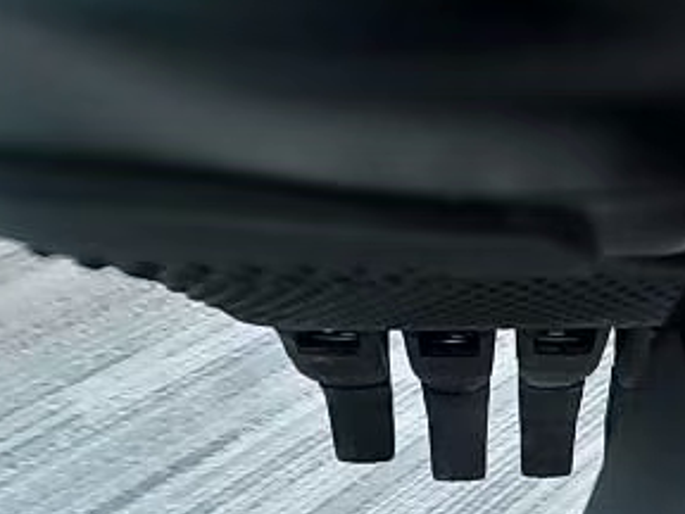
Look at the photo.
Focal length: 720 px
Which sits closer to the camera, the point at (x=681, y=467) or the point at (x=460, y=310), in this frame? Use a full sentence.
In this photo, of the point at (x=681, y=467) and the point at (x=460, y=310), the one closer to the camera is the point at (x=681, y=467).
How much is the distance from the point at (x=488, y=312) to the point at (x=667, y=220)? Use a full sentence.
The Euclidean distance from the point at (x=488, y=312) to the point at (x=667, y=220) measures 33 mm.
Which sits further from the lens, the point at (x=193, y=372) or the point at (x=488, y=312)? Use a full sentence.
Of the two, the point at (x=488, y=312) and the point at (x=193, y=372), the farther is the point at (x=193, y=372).
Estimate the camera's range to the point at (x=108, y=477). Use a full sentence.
The point at (x=108, y=477) has a depth from the camera of 563 mm.
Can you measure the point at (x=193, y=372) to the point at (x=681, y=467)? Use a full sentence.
The straight-line distance between the point at (x=193, y=372) and the point at (x=681, y=467) is 571 mm.
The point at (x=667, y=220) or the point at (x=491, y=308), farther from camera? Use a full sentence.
Of the point at (x=667, y=220) and the point at (x=491, y=308), the one sitting further away is the point at (x=491, y=308).
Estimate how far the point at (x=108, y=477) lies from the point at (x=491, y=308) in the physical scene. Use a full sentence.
The distance separating the point at (x=491, y=308) and the point at (x=108, y=477) is roughly 534 mm.
